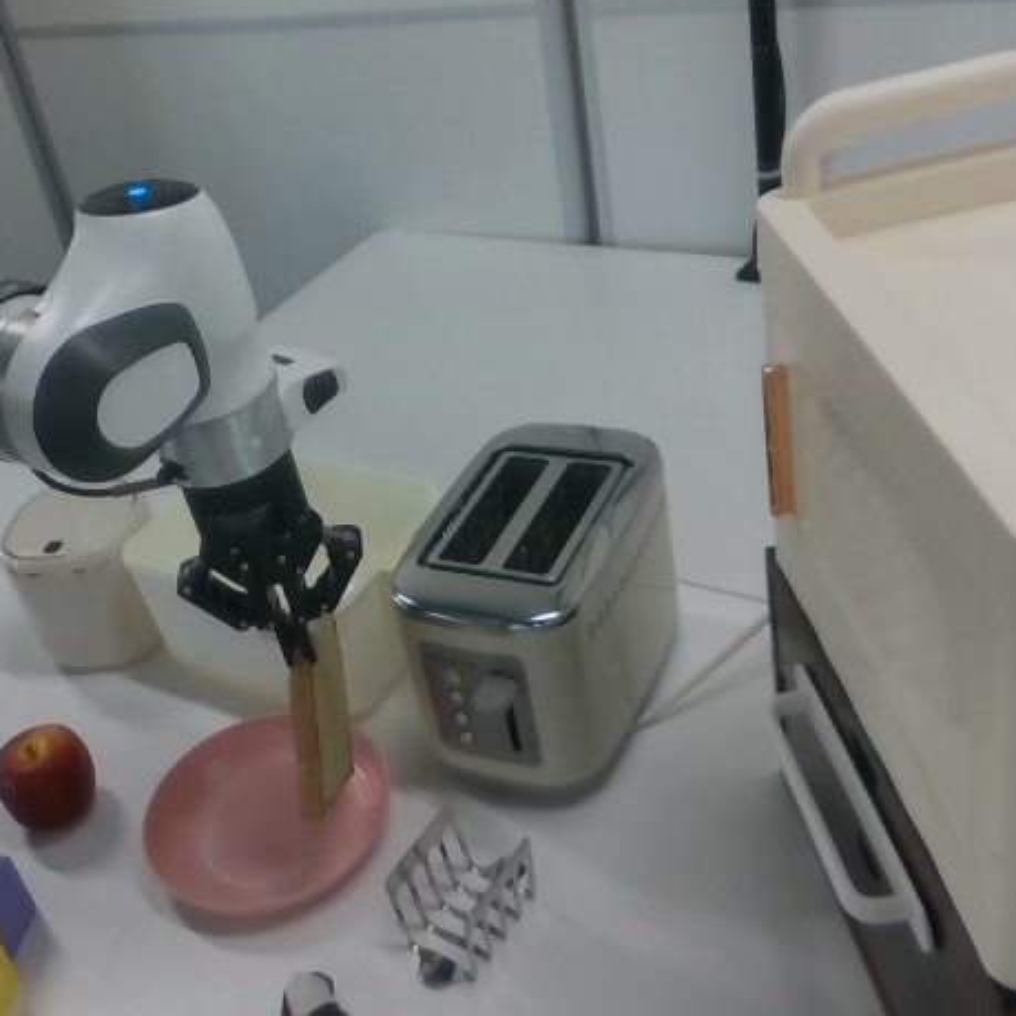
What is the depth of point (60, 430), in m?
0.697
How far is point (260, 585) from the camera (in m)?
0.894
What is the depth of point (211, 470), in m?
0.808
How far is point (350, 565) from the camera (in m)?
0.893
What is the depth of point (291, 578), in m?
0.891
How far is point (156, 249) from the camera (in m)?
0.726
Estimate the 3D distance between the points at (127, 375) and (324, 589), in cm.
26.0
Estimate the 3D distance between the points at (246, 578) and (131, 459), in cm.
18.4
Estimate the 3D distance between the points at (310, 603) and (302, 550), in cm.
5.0
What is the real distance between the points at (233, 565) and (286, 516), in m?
0.064
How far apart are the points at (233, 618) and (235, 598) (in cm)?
2.0
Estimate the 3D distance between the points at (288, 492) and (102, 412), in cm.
17.9
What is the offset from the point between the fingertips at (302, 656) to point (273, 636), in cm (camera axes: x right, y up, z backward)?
-1.9, 1.6, 2.0
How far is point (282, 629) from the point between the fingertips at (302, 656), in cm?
3.8
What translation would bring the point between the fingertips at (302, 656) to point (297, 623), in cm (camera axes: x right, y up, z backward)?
-0.2, 2.7, 3.3
